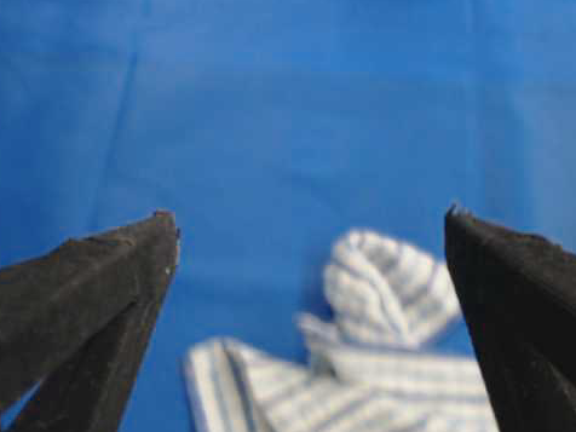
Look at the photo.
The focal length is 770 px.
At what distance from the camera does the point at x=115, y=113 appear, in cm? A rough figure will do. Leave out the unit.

57

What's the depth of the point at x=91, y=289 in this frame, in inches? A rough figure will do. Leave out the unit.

5

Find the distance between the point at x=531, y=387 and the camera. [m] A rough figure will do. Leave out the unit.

0.13

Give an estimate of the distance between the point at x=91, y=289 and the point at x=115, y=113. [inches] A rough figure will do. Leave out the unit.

18

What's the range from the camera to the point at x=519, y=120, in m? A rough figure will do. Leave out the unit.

0.56

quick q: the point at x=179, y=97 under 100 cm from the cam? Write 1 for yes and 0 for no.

1

